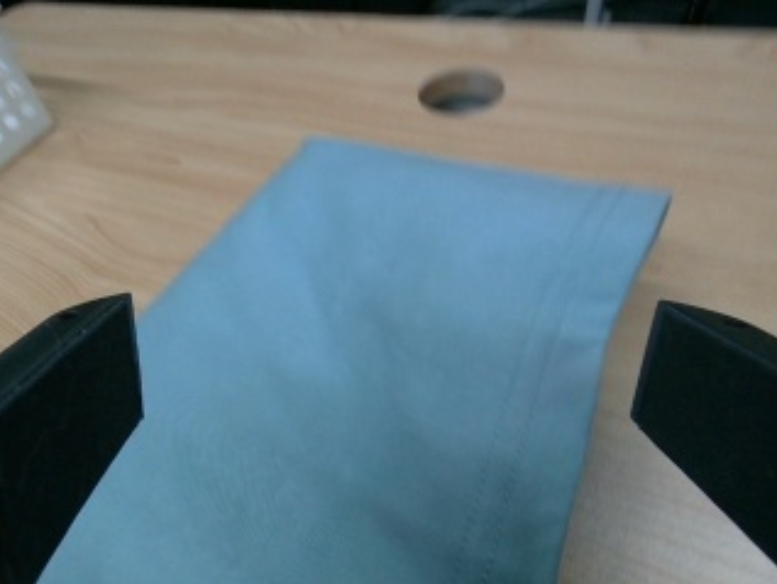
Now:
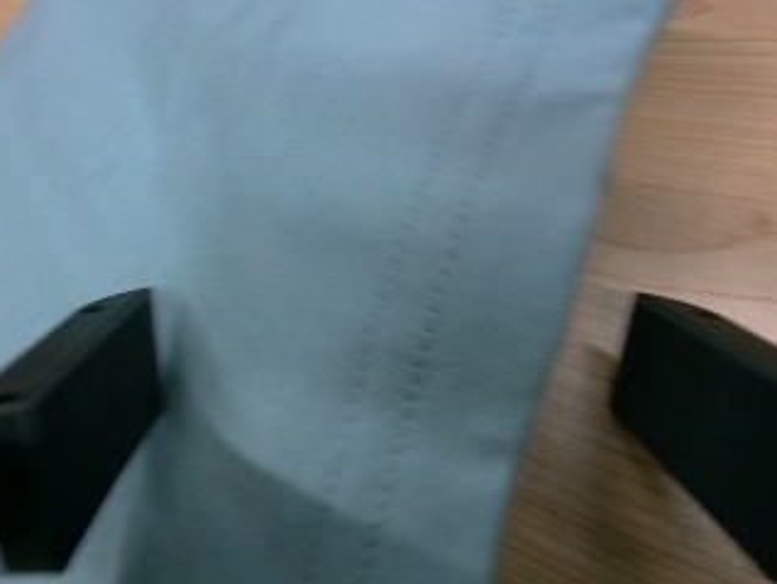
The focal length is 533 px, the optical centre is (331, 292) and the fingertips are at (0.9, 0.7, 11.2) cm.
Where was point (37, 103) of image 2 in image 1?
[239, 295]
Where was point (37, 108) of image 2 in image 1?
[240, 298]
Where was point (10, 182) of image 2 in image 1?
[224, 345]
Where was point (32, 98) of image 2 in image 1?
[235, 291]
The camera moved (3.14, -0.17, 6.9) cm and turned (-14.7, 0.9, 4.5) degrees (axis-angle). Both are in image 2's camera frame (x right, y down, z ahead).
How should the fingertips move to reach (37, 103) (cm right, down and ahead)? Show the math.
In image 1: (239, 295)
Lens distortion: small
Without the rotation = (239, 295) rotated by (14.7, -0.9, -4.5) degrees = (222, 163)
Disparity in x = 222 − 37 = 185 px
Pixels from centre = 222 − 331 = -109 px
Depth = (focal length × move right − pixels from centre × move ahead) / disparity = (533 × 3.14 − (-109) × 6.9) / 185 = (1673.62 − (-752.1)) / 185 = 2425.72 / 185 = 13.1 cm
Right of the camera = (x − centre x) × depth / focal length = (37 − 331) × 13.1 / 533 = -7.2 cm
Down from the camera = (y − centre y) × depth / focal length = (103 − 292) × 13.1 / 533 = -4.6 cm
Offset = (right, down, depth) − fingertips = (-7.2, -4.6, 13.1) − (0.9, 0.7, 11.2) = (-8.1, -5.3, 1.9) cm
Would closing now pinch that exact spot? no
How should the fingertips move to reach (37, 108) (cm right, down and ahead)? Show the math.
In image 1: (240, 298)
Lens distortion: small
Without the rotation = (240, 298) rotated by (14.7, -0.9, -4.5) degrees = (224, 166)
Disparity in x = 224 − 37 = 187 px
Pixels from centre = 224 − 331 = -107 px
Depth = (focal length × move right − pixels from centre × move ahead) / disparity = (533 × 3.14 − (-107) × 6.9) / 187 = (1673.62 − (-738.3)) / 187 = 2411.92 / 187 = 12.9 cm
Right of the camera = (x − centre x) × depth / focal length = (37 − 331) × 12.9 / 533 = -7.1 cm
Down from the camera = (y − centre y) × depth / focal length = (108 − 292) × 12.9 / 533 = -4.5 cm
Offset = (right, down, depth) − fingertips = (-7.1, -4.5, 12.9) − (0.9, 0.7, 11.2) = (-8.0, -5.2, 1.7) cm
Would closing now pinch that exact spot? no
